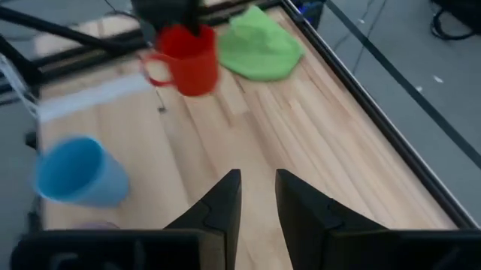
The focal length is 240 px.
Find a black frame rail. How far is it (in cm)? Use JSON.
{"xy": [40, 70], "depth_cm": 64.0}
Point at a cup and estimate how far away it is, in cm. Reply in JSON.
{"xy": [80, 178], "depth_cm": 33.7}
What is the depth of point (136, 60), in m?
0.686
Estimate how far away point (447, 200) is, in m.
0.487
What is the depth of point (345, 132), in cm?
57.5
